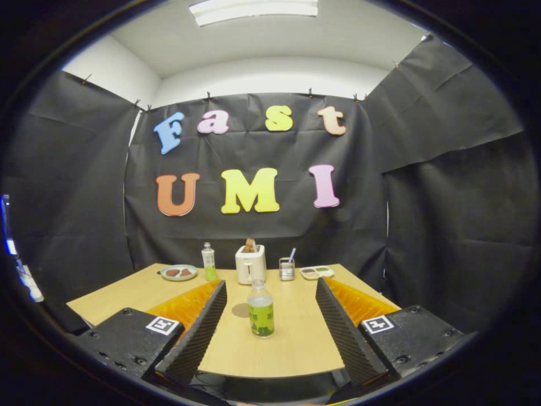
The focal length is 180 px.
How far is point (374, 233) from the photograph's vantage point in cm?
101.5

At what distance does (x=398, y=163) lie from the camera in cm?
87.9

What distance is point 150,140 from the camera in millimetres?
1103

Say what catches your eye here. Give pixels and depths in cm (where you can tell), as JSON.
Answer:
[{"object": "small metal cup", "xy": [287, 269], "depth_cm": 80.8}, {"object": "wooden table", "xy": [296, 344]}, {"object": "small round brown coaster", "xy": [240, 310], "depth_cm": 50.5}, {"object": "small flat tray", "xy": [316, 273], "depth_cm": 80.0}]

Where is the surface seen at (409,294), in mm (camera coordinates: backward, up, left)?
(-689, -614, -824)

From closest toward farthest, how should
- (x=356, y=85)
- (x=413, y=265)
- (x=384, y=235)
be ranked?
(x=413, y=265) → (x=384, y=235) → (x=356, y=85)

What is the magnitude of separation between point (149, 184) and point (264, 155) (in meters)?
0.83

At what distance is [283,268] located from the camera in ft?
2.67

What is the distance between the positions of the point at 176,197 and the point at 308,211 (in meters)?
0.84

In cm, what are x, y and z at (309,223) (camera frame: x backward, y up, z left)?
(-105.4, -13.9, -23.2)

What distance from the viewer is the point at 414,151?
2.395 ft

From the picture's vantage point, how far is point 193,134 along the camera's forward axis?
1.12 meters

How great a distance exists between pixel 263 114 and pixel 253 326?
1332mm

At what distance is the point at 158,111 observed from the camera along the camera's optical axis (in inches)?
44.60

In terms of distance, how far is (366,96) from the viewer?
3.594 ft

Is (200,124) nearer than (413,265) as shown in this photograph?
No

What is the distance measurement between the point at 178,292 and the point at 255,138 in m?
1.09

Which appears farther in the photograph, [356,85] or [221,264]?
[356,85]
